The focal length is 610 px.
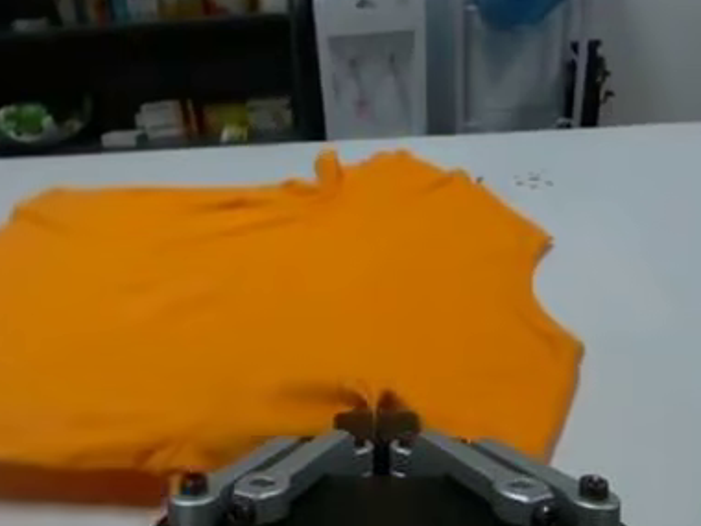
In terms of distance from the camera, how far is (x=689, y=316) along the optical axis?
0.405 m

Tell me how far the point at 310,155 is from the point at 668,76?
170.2 centimetres

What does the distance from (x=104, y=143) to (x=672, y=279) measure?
76.85 inches

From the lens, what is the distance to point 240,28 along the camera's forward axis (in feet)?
6.590

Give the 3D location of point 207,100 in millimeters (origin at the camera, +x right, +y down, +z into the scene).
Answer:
(-505, -571, 2134)

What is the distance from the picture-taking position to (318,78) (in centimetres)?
198.6

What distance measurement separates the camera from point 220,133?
81.23 inches

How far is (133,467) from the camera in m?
0.303

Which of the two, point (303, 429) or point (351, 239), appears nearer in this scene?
point (303, 429)

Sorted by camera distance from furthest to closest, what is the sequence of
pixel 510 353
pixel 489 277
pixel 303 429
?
pixel 489 277 > pixel 510 353 > pixel 303 429

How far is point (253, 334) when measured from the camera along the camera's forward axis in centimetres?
42.3

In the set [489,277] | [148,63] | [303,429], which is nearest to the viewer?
[303,429]

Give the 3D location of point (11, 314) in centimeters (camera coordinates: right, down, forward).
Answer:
(-27.0, 4.1, 47.5)

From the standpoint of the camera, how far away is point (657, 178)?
0.607 meters

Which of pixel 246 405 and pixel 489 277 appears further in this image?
pixel 489 277

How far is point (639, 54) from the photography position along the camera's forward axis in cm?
195.9

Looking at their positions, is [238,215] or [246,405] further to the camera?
[238,215]

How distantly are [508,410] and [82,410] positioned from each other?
250 mm

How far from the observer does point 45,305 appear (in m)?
0.484

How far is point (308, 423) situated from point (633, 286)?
26.4cm

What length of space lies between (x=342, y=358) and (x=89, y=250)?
12.08 inches

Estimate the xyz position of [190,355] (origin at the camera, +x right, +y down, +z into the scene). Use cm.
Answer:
(-10.8, 6.2, 40.6)

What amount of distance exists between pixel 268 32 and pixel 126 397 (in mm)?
1844
